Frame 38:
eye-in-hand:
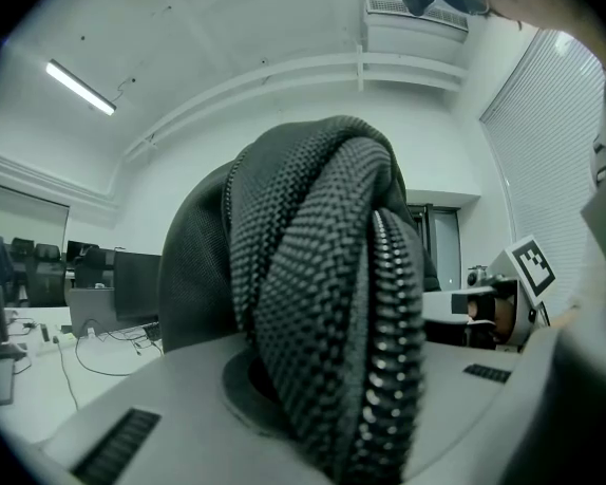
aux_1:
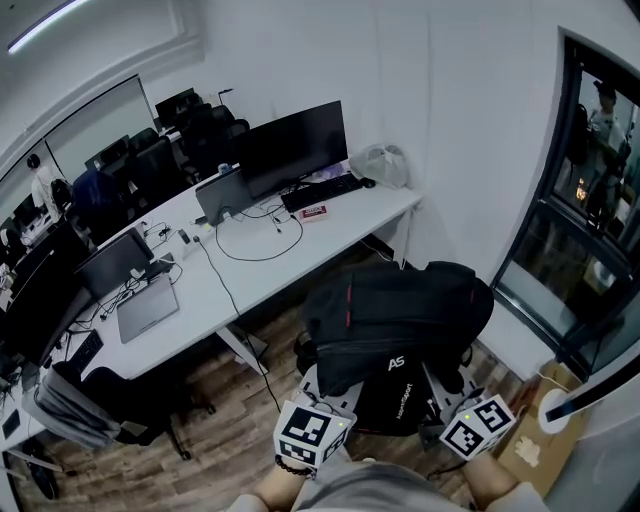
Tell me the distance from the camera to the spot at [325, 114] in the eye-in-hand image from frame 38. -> Its depth is about 131.6 cm.
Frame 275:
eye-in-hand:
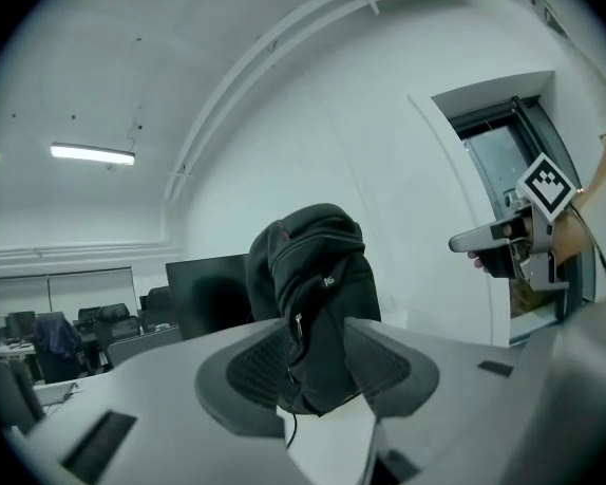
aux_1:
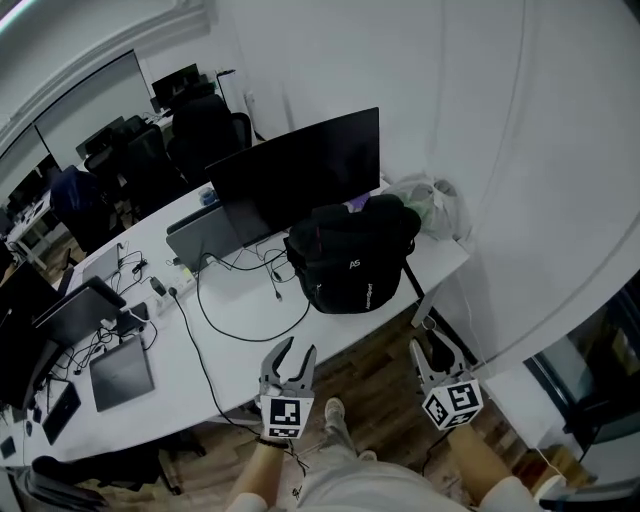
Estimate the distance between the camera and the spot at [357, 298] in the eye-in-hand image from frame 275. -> I'd estimate 31.7 cm.
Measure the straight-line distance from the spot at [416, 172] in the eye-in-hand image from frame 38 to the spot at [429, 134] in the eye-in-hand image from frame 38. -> About 51.3 cm, straight-line.
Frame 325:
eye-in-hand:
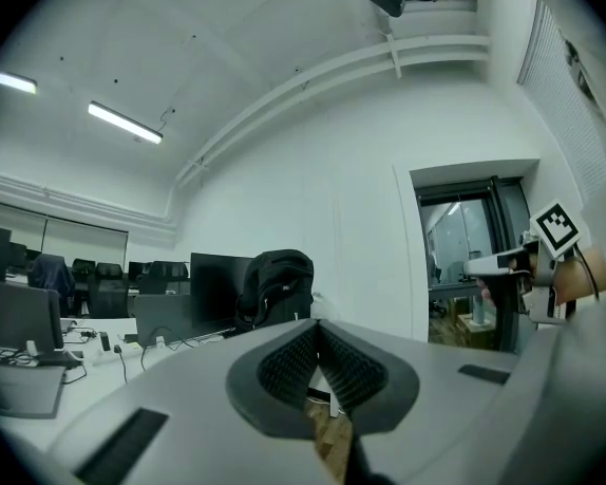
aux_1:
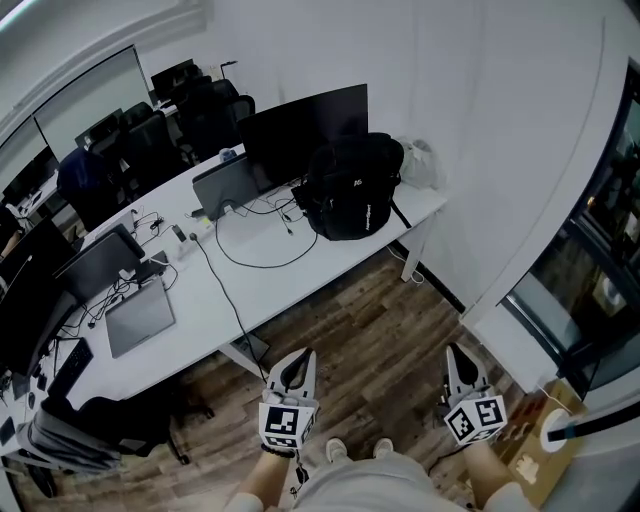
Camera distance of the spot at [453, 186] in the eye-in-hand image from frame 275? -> It's 56.1 cm away.
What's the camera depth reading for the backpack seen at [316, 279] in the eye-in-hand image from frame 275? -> About 27.3 cm from the camera.
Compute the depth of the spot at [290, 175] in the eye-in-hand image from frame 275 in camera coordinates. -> The camera is 115.9 cm from the spot at [290, 175] in the eye-in-hand image from frame 275.
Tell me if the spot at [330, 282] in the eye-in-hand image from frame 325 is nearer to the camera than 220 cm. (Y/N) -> Y
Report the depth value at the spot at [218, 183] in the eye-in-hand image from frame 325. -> That's 234.1 cm.
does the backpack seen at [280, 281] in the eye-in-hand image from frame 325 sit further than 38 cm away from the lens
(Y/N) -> Y
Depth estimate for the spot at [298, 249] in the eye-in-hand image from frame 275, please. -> The spot at [298, 249] in the eye-in-hand image from frame 275 sits about 25.9 cm away.
